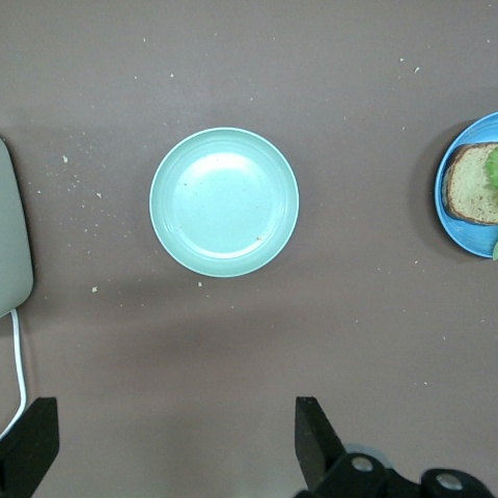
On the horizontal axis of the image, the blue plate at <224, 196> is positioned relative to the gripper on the right.
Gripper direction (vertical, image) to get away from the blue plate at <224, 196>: down.
